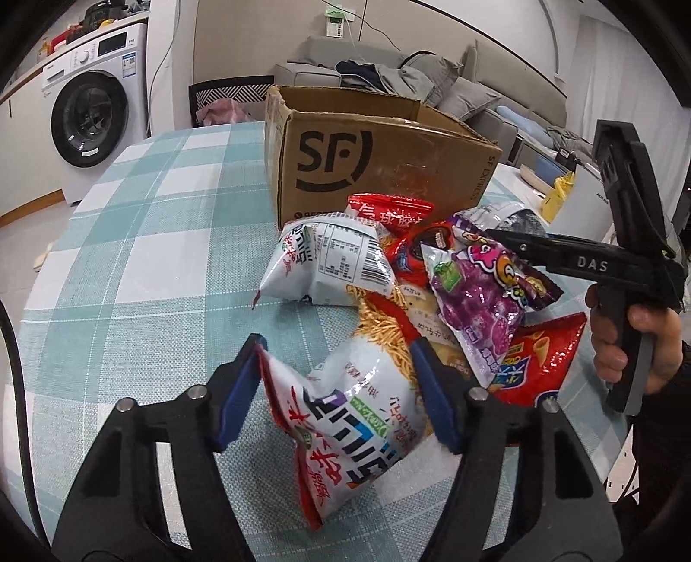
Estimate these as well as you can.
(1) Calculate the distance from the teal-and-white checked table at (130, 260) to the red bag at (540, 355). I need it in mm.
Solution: Around 359mm.
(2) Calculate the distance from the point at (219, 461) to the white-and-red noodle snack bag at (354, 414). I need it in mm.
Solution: Around 98mm.
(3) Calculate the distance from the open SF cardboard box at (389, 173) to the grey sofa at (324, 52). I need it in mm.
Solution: Around 2199mm.
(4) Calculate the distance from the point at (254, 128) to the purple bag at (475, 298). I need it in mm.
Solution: Around 572mm.
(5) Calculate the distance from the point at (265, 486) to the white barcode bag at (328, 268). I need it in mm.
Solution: Around 148mm.
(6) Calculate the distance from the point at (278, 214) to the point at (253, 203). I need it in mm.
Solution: Around 79mm.
